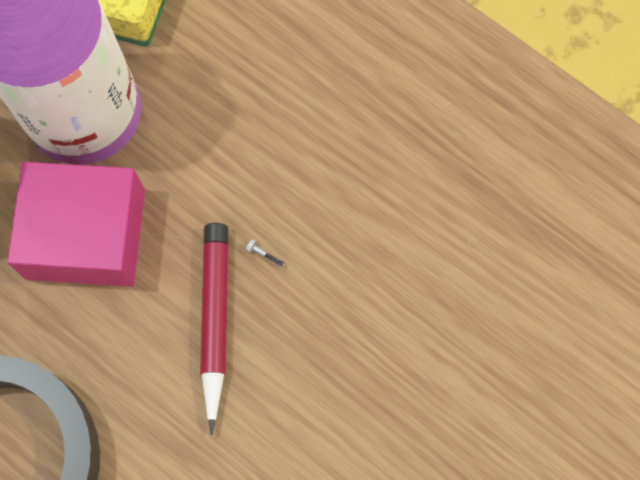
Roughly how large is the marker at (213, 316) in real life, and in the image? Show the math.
True size: about 10.9 cm
Opposite edges: (211, 434), (216, 223)
Apparent size = sqrt((216 - 211)^2 + (434 - 223)^2) = 211 px
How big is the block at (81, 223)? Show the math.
True size: about 6.4 cm
Opposite edges: (14, 219), (140, 228)
Apparent size = sqrt((140 - 14)^2 + (228 - 219)^2) = 126 px
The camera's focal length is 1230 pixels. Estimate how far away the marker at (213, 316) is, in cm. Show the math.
Distance from the camera = focal length * true size / apparent size = 1230 * 10.9 / 211 = 63.5 cm
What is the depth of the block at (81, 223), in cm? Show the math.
Distance from the camera = focal length * true size / apparent size = 1230 * 6.4 / 126 = 62.5 cm
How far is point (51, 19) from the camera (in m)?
0.534
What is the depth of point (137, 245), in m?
0.649
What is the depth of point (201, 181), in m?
0.661
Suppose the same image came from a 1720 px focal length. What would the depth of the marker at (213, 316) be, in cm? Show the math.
Distance from the camera = focal length * true size / apparent size = 1720 * 10.9 / 211 = 88.9 cm
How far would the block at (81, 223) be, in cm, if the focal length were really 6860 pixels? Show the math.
Distance from the camera = focal length * true size / apparent size = 6860 * 6.4 / 126 = 348.4 cm
